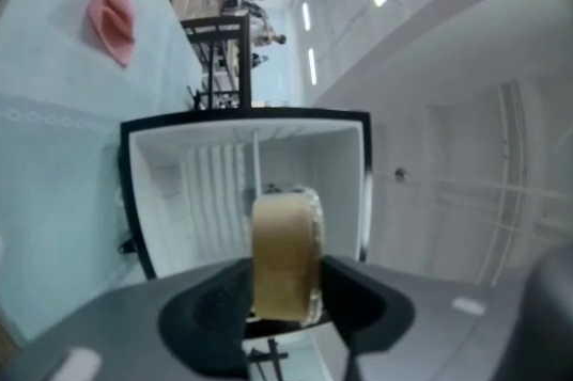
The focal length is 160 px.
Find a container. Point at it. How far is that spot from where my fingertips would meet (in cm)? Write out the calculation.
Where the fingertips would meet: pixel (296, 253), depth ≈ 11.0 cm
Container: pixel (284, 253), depth ≈ 9.7 cm
Ahead = object depth - fingertip depth = 9.7 - 11.0 = -1.3 cm
Right of the fingertips ≈ -0.9 cm
Down from the fingertips ≈ -0.6 cm
Distance = √(ahead² + right² + down²) = √((-1.3)² + (-0.9)² + (-0.6)²) = 1.7 cm
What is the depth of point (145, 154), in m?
0.226
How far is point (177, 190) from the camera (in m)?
0.350
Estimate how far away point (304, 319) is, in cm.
9.2
